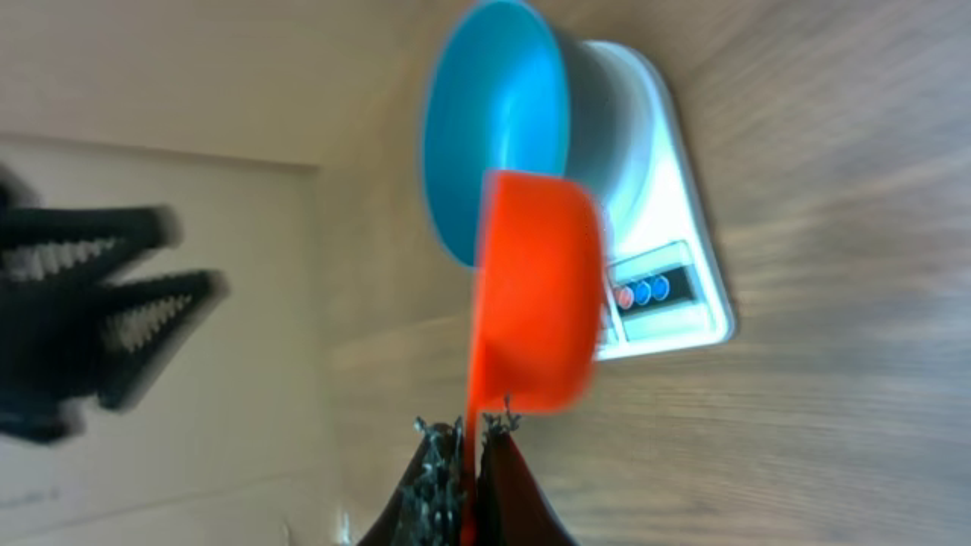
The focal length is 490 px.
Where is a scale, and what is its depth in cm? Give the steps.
Pixel: (669, 310)
Edges: (654, 67), (665, 351)
Size in the image = sqrt((665 - 654)^2 + (351 - 67)^2) = 284 px
Actual size: about 17.3 cm
Distance from the camera = focal length * actual size / size in the image = 490 * 17.3 / 284 = 29.8 cm
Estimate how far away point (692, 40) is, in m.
0.296
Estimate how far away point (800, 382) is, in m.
0.252
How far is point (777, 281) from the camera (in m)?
0.260
